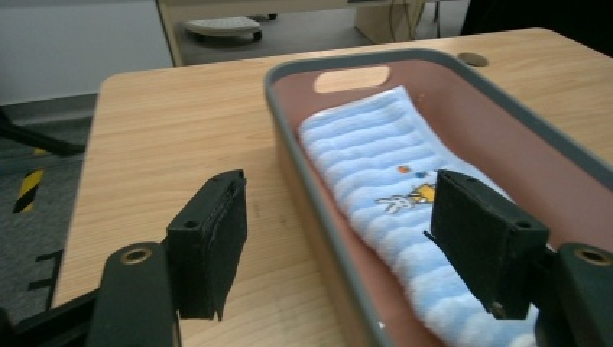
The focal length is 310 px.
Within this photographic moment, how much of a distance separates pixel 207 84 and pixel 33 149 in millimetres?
1208

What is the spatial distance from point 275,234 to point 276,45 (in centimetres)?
172.6

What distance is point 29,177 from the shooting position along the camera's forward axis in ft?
3.62

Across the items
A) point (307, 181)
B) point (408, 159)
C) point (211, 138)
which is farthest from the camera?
point (211, 138)

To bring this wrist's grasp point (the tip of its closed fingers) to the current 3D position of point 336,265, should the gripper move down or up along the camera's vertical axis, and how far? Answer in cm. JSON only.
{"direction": "down", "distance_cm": 3.7}

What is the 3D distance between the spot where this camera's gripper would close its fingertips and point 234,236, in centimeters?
4.1

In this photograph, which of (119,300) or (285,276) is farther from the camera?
(285,276)

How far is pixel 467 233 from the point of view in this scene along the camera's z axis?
0.08 metres

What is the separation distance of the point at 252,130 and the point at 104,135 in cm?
15.9

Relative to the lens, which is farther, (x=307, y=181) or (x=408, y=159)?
(x=408, y=159)

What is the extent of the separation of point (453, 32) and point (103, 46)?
67.44 inches

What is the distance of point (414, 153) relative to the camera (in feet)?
0.97

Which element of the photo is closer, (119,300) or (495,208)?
(119,300)

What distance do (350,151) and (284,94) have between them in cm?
8.2

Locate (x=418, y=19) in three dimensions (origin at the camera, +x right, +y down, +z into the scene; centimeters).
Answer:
(56.9, -78.7, 159.1)

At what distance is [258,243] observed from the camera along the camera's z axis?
0.25 meters

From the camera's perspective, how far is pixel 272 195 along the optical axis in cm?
28.9

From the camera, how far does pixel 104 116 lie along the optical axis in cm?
36.2

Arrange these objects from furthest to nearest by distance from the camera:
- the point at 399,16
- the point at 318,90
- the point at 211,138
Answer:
the point at 399,16 > the point at 211,138 > the point at 318,90

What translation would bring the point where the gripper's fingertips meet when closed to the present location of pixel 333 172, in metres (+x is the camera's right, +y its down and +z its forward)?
(0.014, -0.008, 0.166)

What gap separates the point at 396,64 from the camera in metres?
0.32

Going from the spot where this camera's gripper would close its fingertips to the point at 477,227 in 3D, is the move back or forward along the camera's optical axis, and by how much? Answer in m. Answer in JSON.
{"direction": "back", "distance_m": 0.034}

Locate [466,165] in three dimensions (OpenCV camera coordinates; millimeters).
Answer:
(148, -8, 291)

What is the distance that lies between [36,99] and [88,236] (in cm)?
129.2

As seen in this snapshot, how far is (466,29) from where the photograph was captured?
4.632 feet

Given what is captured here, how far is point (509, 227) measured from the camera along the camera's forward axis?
6.9 cm

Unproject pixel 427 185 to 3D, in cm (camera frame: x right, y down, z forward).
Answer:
(10.4, 1.0, 27.1)
